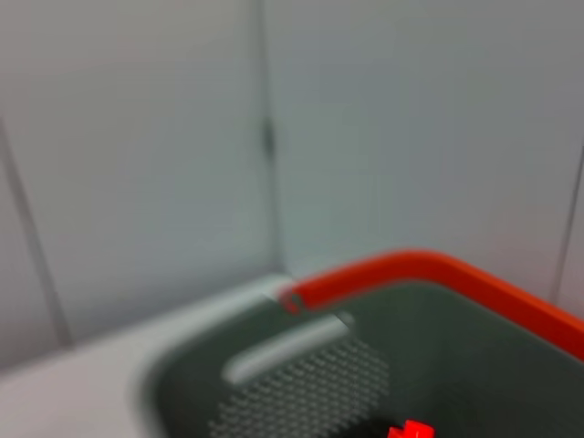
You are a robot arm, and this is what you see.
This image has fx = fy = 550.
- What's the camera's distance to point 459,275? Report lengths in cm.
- Roughly 42.8cm
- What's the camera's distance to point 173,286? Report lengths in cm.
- Roughly 75.3cm
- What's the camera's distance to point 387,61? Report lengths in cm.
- Roughly 49.4cm
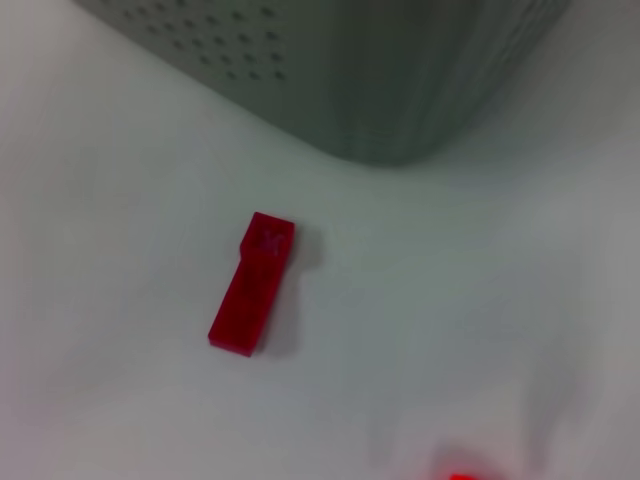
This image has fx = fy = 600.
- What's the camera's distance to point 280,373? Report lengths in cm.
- Roughly 21.5cm
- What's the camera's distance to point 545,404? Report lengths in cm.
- Roughly 21.2cm
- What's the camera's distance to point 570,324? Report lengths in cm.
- Roughly 21.8cm
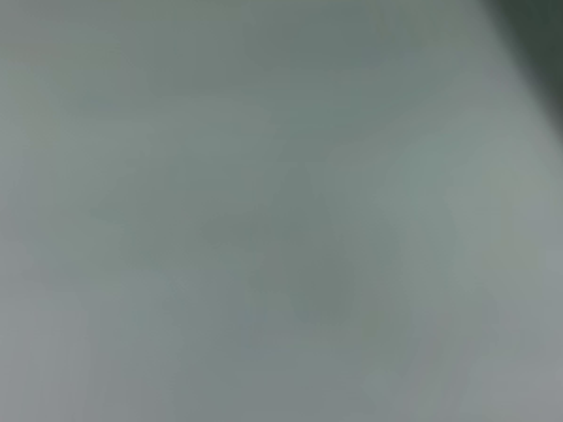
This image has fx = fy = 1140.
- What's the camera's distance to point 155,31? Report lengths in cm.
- Roughly 24.3cm
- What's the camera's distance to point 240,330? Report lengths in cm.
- Roughly 21.8cm
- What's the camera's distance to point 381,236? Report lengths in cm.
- Roughly 23.0cm
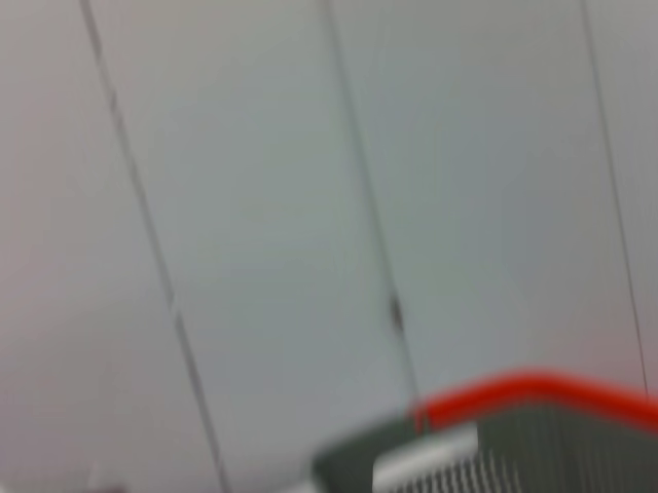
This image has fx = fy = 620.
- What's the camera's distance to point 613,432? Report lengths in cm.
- Roughly 51.6cm
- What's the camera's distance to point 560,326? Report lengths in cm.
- Roughly 91.0cm
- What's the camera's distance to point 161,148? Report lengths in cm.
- Roughly 78.4cm
